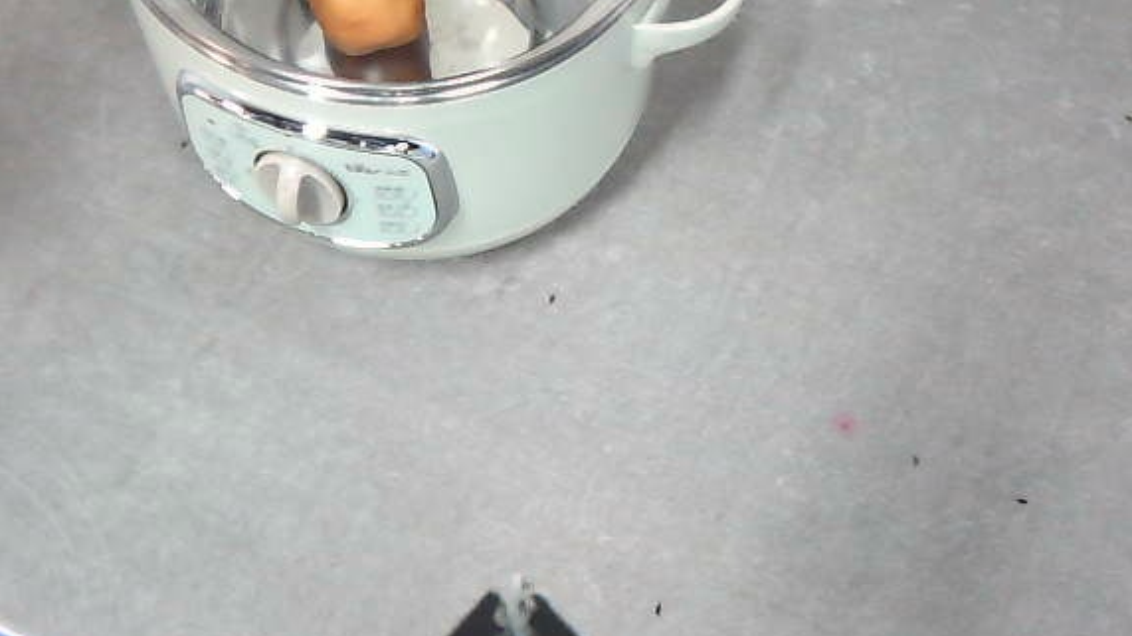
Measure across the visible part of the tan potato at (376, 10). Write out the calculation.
Physical size ≈ 5.0 cm
Edge pixels: (313, 10), (424, 10)
Apparent size = 424 − 313 = 111 px
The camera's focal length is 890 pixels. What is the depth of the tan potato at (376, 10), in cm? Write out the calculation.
Depth = focal length × physical size ÷ apparent size = 890 × 5.0 ÷ 111 = 40.1 cm
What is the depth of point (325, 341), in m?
0.450
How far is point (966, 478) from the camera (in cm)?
43.6
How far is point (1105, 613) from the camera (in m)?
0.417
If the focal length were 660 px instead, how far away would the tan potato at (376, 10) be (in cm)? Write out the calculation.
Depth = focal length × physical size ÷ apparent size = 660 × 5.0 ÷ 111 = 29.7 cm
